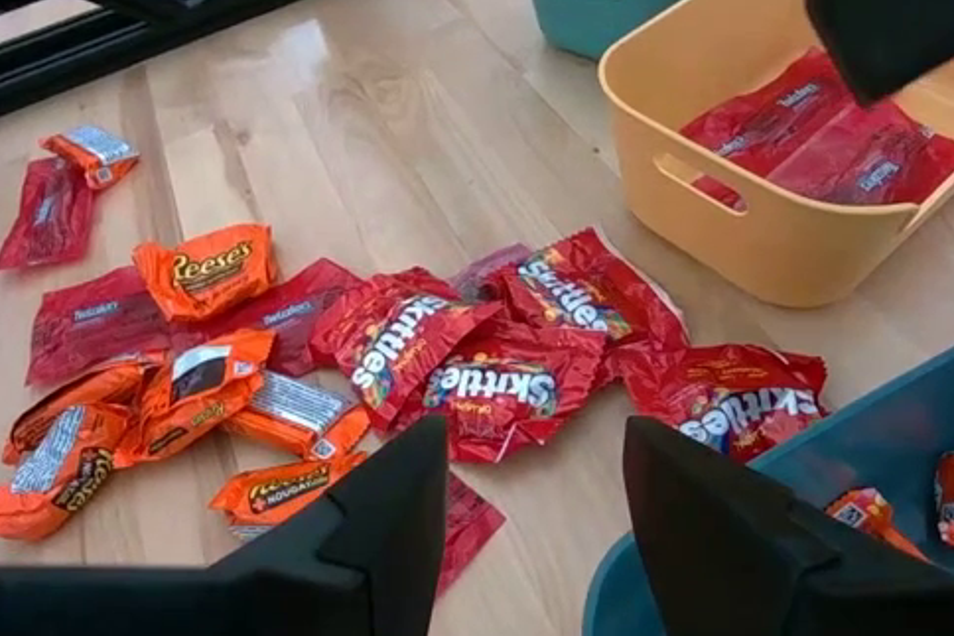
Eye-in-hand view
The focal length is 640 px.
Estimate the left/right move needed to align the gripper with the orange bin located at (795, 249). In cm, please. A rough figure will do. About 11 cm right, I think.
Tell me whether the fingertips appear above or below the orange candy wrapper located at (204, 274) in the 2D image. In the 2D image, the fingertips are below the orange candy wrapper located at (204, 274).
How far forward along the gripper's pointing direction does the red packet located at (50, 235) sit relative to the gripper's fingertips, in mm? Approximately 295 mm.
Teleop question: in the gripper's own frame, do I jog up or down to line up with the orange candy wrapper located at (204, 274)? To aim directly at the orange candy wrapper located at (204, 274), the end effector must shift, in its own frame, down.
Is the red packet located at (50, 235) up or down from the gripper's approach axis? In the end effector's frame, the vertical direction toward the red packet located at (50, 235) is down.
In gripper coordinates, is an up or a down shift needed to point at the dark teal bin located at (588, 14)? For pointing at the dark teal bin located at (588, 14), the required vertical shift in the gripper's frame is up.
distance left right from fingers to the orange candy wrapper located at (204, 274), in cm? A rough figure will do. From here, 16 cm left.
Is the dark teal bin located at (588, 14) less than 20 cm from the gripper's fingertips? no
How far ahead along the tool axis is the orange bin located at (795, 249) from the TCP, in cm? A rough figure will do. The orange bin located at (795, 249) is 14 cm ahead.
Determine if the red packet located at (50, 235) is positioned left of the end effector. yes
